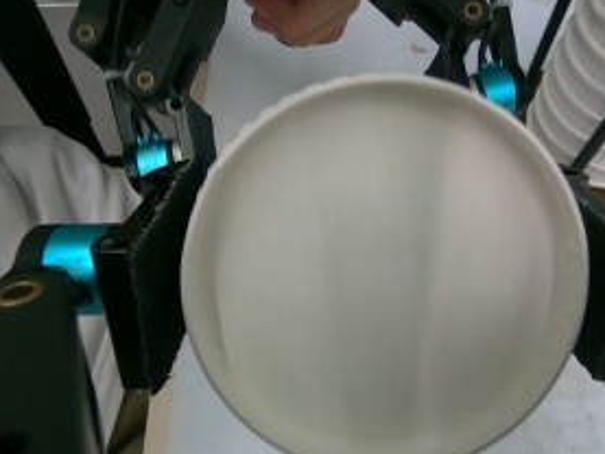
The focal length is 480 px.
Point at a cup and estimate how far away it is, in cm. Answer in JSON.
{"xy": [383, 271], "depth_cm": 8.1}
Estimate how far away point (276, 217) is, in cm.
8.0
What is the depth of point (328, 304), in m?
0.08
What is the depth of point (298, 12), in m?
0.16
